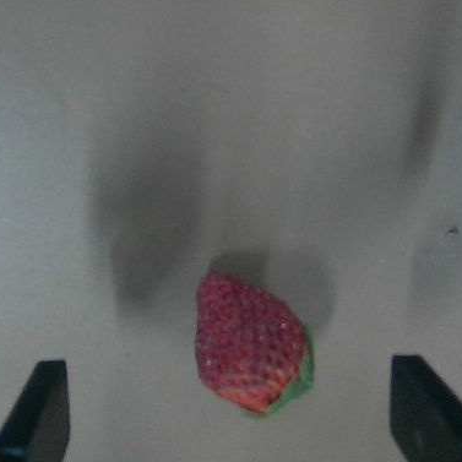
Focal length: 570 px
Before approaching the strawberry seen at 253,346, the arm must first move 0.6cm to the right and 1.4cm up.
